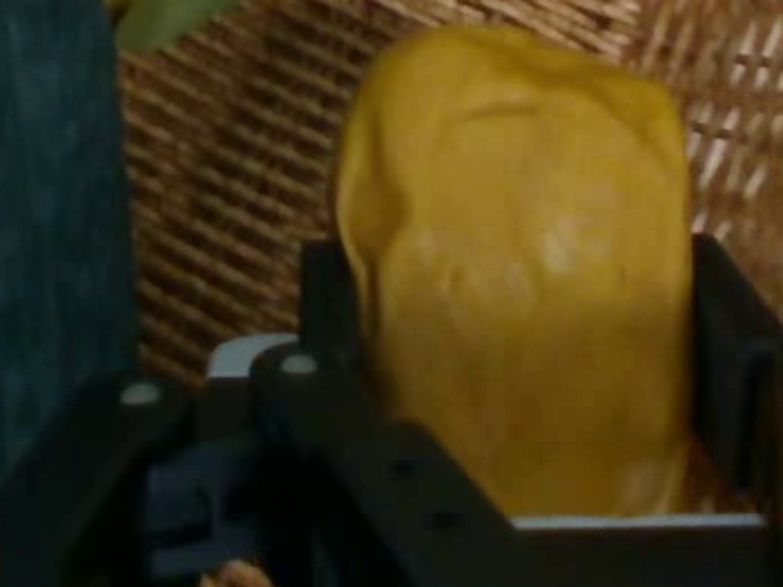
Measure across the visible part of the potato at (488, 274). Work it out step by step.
True size ≈ 4.3 cm
Edge pixels: (356, 286), (690, 257)
Size in the image = √((690 − 356)² + (286 − 257)²) = 335 px
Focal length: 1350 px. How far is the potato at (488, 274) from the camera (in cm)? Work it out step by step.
Distance from the camera = focal length × true size / size in the image = 1350 × 4.3 / 335 = 17.3 cm
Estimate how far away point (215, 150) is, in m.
0.269
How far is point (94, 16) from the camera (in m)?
0.204
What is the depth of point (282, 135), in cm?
26.9
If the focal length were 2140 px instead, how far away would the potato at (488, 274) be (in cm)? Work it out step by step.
Distance from the camera = focal length × true size / size in the image = 2140 × 4.3 / 335 = 27.5 cm
